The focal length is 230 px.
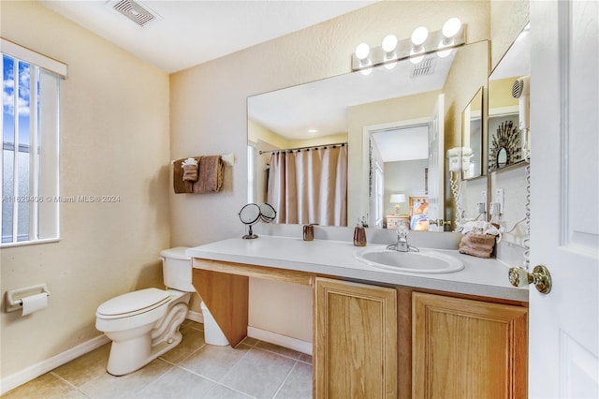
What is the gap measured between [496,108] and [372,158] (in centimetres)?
64

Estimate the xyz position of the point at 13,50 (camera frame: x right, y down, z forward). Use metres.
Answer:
(-1.69, -0.88, 1.33)

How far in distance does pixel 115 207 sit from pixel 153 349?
115 cm

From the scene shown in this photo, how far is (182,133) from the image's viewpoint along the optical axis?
2.20m

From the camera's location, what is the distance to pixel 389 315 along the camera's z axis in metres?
0.92

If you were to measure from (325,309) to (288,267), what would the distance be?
26cm

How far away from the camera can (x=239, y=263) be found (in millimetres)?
1294

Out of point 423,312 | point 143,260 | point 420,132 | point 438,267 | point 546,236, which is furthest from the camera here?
point 143,260

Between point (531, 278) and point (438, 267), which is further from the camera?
point (438, 267)

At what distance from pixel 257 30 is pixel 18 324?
2.48m

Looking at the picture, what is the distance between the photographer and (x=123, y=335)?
1.43 metres

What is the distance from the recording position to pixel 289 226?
5.87 ft

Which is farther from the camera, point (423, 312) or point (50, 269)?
point (50, 269)

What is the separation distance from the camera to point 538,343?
0.58 m

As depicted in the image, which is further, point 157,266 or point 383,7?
point 157,266

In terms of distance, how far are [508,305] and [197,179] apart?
208 centimetres

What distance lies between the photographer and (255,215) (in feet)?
6.16

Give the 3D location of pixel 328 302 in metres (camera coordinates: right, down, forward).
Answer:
(0.14, 0.48, 1.04)

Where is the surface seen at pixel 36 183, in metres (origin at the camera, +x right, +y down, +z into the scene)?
(-1.70, -0.11, 1.46)

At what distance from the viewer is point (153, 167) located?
2129 millimetres

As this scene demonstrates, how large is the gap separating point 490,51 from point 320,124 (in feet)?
3.29

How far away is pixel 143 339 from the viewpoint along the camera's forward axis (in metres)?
1.55

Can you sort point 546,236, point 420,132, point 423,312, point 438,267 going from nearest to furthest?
point 546,236 → point 423,312 → point 438,267 → point 420,132
